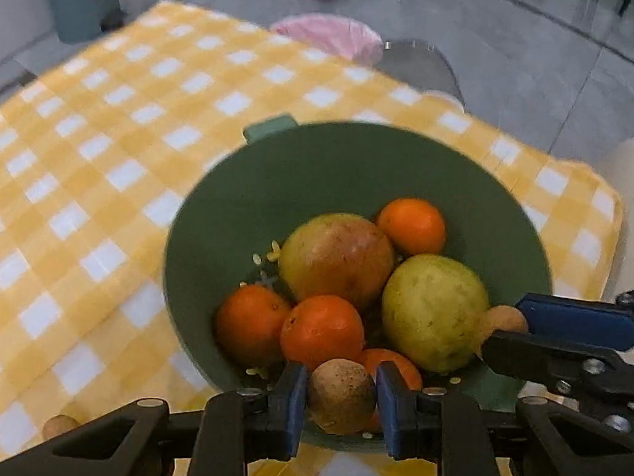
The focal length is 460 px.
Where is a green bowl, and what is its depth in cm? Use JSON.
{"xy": [247, 198], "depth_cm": 27.2}
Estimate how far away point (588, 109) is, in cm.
122.8
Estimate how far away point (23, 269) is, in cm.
28.7
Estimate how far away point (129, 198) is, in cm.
33.3
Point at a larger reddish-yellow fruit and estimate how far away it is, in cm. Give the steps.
Position in the image: (336, 251)
Edges: (281, 252), (394, 267)
Span in pixels = sqrt((394 - 281)^2 + (267 - 252)^2) = 114 px
Physical span: about 6.5 cm
Depth = focal length * physical span / span in pixels = 460 * 6.5 / 114 = 26.2 cm
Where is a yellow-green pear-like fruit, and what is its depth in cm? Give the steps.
Position in the image: (434, 309)
Edges: (412, 361), (455, 260)
Span in pixels = sqrt((455 - 412)^2 + (361 - 260)^2) = 110 px
Physical span: about 6.1 cm
Depth = focal length * physical span / span in pixels = 460 * 6.1 / 110 = 25.5 cm
